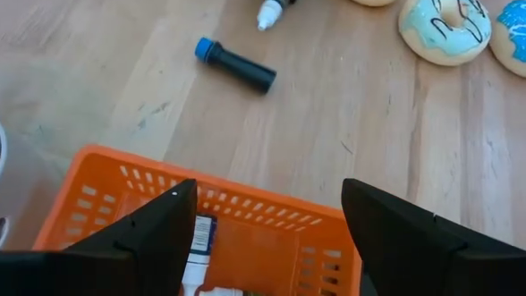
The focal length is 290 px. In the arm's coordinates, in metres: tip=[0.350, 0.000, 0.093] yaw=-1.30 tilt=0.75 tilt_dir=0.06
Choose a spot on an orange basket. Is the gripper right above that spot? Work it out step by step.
Orange basket: pixel (221, 233)
Where the gripper would land: (236, 213)
Gap right in the image ≈ -0.005 m
Gap up in the image ≈ -0.010 m
Image right, in the arm's axes = (cos(yaw), sin(yaw)) = (cos(-1.30), sin(-1.30)) = (0.267, -0.964)
Image up, in the arm's axes = (-sin(yaw), cos(yaw)) = (0.964, 0.267)
Move = gap right × image right + gap up × image up = -0.005 × (0.267, -0.964) + (-0.010) × (0.964, 0.267) = (-0.011, 0.002) m
Goal = tip + move = (0.350, 0.000) + (-0.011, 0.002) = (0.339, 0.002) m
Length of the move = √((-0.011)² + 0.002²) = 0.011 m
Lined up (within 0.02 m)? 0.011 < 0.02, so yes
